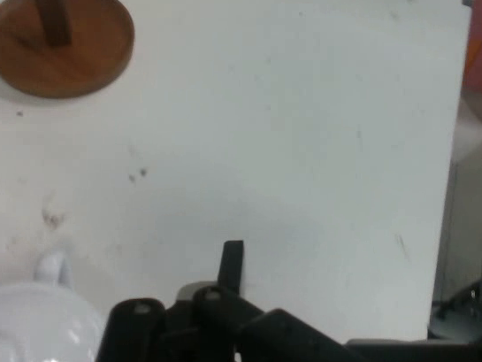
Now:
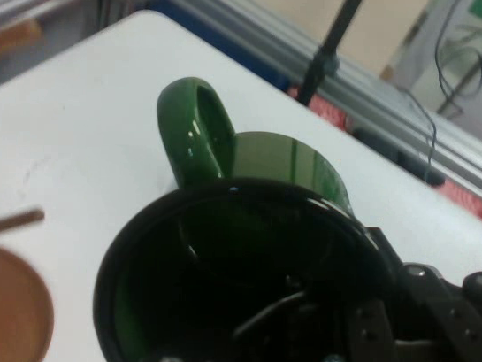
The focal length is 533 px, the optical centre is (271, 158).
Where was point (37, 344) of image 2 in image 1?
[128, 30]
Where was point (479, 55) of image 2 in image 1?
out of view
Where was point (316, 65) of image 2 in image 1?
out of view
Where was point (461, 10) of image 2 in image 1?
out of view
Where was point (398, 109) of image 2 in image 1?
out of view
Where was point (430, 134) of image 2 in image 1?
out of view
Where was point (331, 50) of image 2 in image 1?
out of view
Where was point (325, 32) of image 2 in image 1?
out of view
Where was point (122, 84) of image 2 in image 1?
out of view
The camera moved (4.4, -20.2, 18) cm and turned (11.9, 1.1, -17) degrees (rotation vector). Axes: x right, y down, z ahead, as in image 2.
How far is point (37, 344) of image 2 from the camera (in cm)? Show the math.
In image 1: (128, 30)
Lens distortion: small
Without the rotation = (128, 30) rotated by (-11.9, -1.1, 17) degrees = (149, 105)
Parallax in y = 105 - 344 = -239 px
Pixels from centre = 105 - 158 = -53 px
Depth = (focal length × move down - pixels from centre × move ahead) / parallax = (533 × (-20.2) - (-53) × 18) / (-239) = (-10766.6 - (-954)) / (-239) = -9812.6 / (-239) = 41.1 cm
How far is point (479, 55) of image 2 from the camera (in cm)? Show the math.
In image 1: out of view, so can't triangulate
Depth ≈ 102.6 cm
